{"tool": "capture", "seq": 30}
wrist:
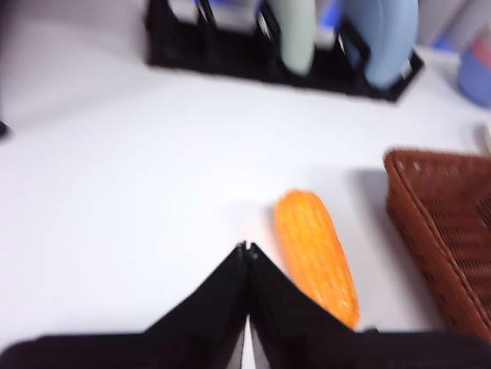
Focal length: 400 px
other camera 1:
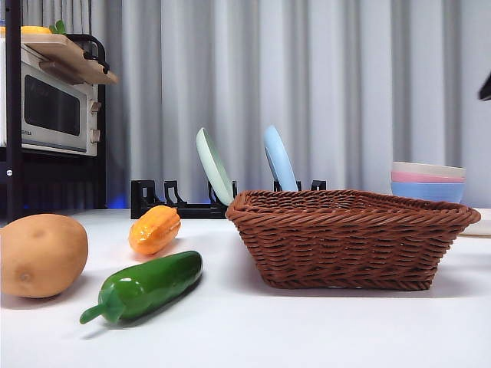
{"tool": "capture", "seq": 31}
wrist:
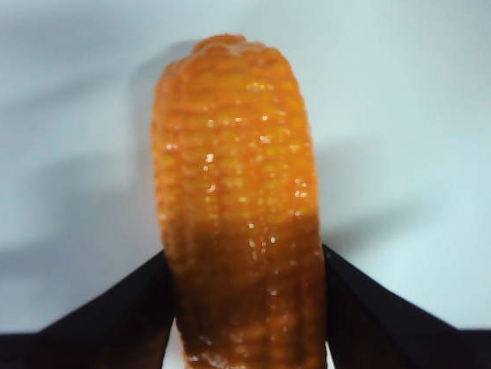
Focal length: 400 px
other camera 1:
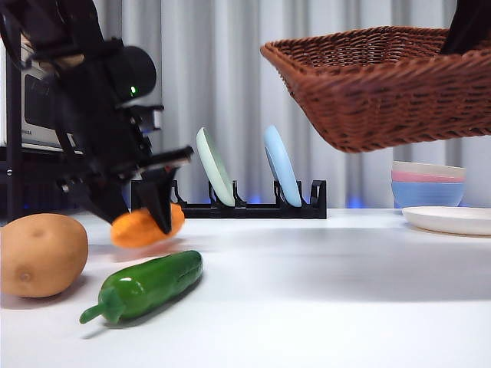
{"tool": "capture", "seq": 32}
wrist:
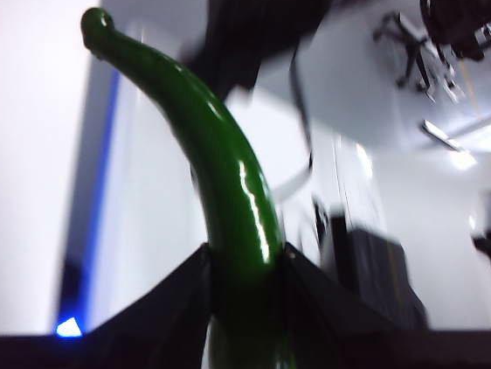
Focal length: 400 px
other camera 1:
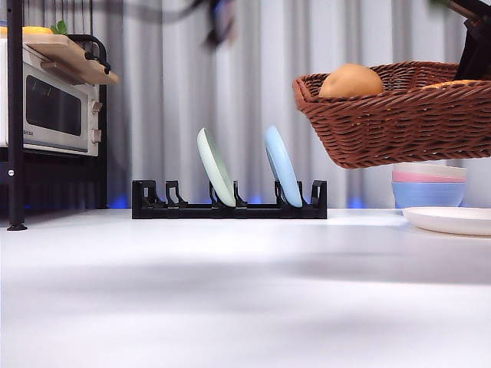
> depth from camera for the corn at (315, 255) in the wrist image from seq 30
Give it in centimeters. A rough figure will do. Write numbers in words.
Thirty-three centimetres
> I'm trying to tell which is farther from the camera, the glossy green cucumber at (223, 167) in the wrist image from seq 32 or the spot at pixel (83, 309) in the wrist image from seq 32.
The spot at pixel (83, 309) in the wrist image from seq 32
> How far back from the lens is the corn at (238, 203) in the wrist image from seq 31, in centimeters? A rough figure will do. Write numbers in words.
Ten centimetres
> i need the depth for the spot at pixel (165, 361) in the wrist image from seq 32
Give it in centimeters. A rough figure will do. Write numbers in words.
Eight centimetres
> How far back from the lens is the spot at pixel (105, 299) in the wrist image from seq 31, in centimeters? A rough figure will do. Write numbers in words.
Nine centimetres
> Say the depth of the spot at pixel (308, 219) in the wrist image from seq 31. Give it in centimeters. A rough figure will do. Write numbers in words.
Eleven centimetres
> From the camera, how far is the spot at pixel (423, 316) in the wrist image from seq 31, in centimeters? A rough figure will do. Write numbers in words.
Nine centimetres
